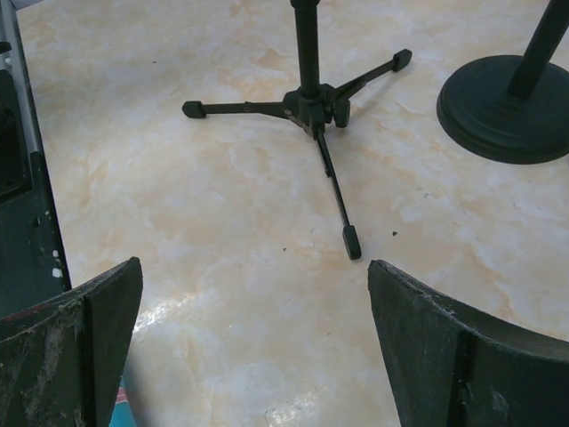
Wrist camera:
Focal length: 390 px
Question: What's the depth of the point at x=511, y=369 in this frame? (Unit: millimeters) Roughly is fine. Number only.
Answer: 67

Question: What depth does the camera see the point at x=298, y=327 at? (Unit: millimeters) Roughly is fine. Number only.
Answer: 247

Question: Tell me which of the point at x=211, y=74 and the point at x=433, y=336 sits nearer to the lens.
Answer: point at x=433, y=336

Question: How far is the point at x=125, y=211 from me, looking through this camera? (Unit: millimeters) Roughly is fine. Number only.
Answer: 311

